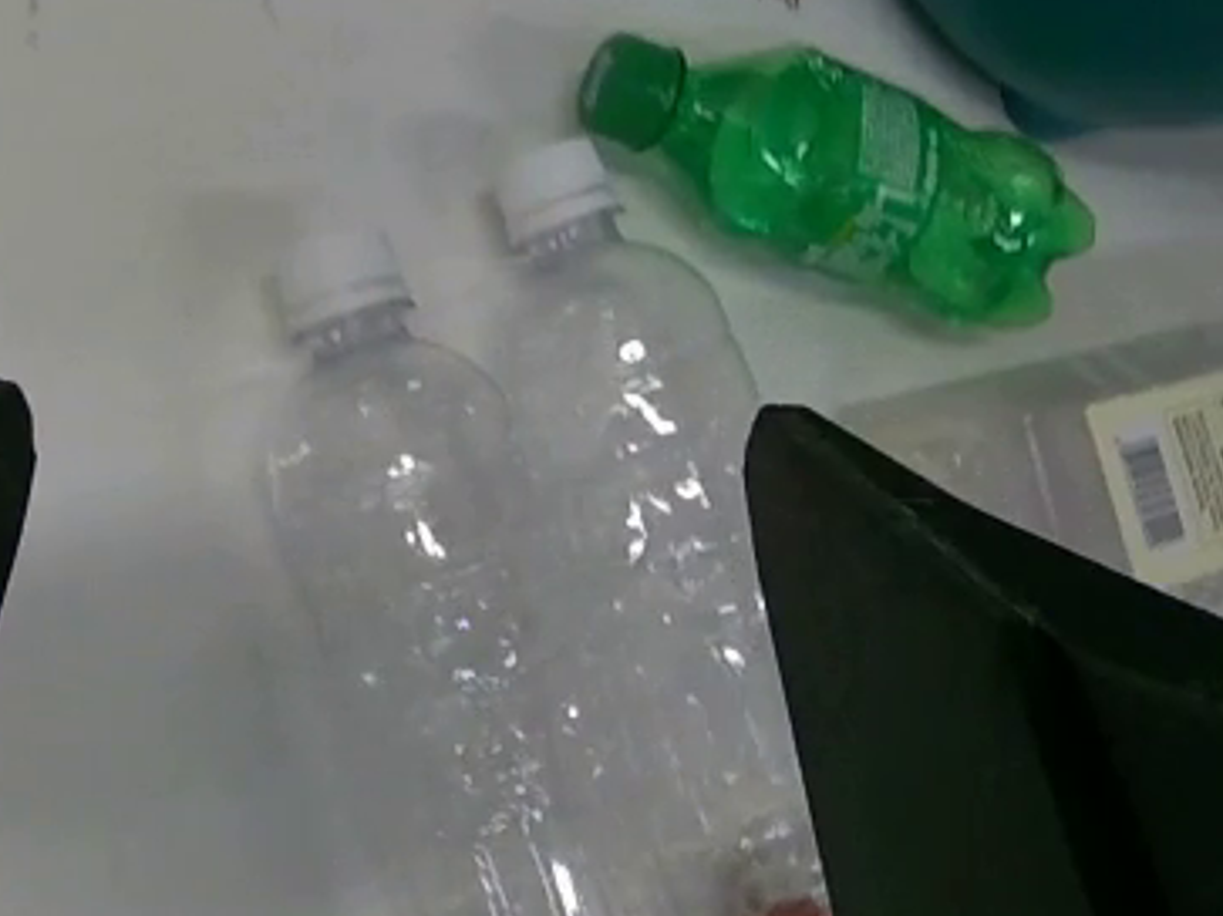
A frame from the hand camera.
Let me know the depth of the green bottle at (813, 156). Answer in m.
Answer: 0.37 m
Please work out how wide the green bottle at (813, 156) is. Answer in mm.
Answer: 54 mm
